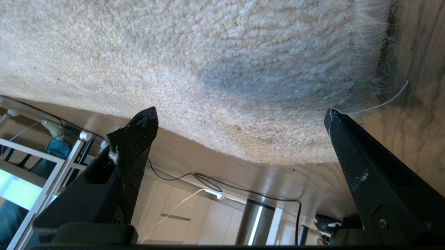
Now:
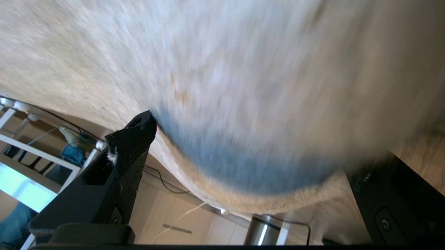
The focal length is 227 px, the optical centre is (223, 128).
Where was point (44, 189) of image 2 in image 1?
[30, 184]
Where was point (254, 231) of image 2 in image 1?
[249, 214]
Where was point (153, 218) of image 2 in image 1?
[150, 208]
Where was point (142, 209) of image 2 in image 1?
[138, 200]
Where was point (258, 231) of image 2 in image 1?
[254, 213]
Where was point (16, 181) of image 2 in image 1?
[1, 179]
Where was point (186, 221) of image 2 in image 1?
[183, 209]
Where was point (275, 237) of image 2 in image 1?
[270, 217]
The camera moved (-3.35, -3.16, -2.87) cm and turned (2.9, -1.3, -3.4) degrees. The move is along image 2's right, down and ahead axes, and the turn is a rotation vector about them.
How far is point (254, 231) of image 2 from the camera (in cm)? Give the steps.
In image 1: (249, 214)
Lens distortion: small
Corrected for the turn = (249, 214) rotated by (-2.9, 1.3, 3.4) degrees = (249, 229)
Parallax in x = 249 - 254 = -5 px, too small to triangulate
Depth ≈ 138.9 cm
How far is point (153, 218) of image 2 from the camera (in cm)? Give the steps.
In image 1: (150, 208)
Lens distortion: small
Corrected for the turn = (150, 208) rotated by (-2.9, 1.3, 3.4) degrees = (149, 216)
Parallax in x = 149 - 153 = -4 px, too small to triangulate
Depth ≈ 237.4 cm
